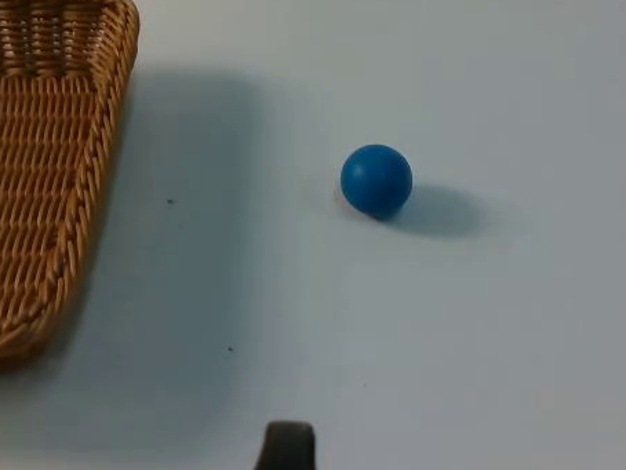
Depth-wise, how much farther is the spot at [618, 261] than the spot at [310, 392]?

The spot at [618, 261] is farther by 68mm.

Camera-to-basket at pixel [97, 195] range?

The depth is 478mm.

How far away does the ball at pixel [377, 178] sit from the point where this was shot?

I'd estimate 505mm.

